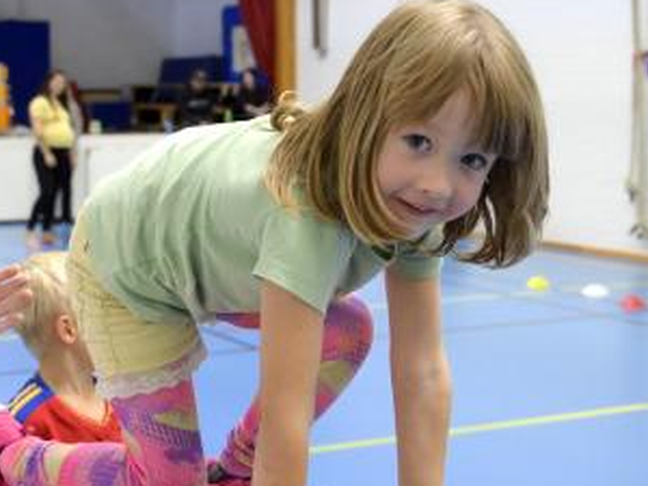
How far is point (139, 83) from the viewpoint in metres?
20.2

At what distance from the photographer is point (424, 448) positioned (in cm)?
219

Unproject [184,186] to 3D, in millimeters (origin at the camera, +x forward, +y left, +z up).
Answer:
(2166, 227, 92)

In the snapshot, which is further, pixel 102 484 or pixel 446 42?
pixel 102 484

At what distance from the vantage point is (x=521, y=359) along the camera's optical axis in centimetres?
683

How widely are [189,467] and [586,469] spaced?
286 centimetres

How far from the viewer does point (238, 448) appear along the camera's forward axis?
2.40m

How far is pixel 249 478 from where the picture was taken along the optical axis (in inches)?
94.3

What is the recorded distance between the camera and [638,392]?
19.9 feet

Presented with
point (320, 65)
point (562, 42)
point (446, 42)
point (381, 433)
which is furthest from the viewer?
point (320, 65)

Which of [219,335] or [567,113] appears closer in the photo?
[219,335]

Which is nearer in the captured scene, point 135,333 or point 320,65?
point 135,333

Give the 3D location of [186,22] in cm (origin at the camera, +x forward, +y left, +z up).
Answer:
(2021, 208, 335)

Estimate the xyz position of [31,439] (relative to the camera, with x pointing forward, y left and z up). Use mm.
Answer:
(2398, 536, -363)

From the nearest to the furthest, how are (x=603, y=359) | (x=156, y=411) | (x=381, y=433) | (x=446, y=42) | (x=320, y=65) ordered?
1. (x=446, y=42)
2. (x=156, y=411)
3. (x=381, y=433)
4. (x=603, y=359)
5. (x=320, y=65)

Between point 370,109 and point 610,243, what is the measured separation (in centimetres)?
1000

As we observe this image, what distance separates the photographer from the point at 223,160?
83.5 inches

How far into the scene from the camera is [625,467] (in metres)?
4.83

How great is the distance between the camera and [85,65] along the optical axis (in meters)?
19.7

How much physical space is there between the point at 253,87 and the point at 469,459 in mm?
10928

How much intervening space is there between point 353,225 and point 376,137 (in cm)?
12

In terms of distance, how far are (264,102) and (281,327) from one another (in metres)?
13.5

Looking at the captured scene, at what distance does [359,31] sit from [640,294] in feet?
19.5
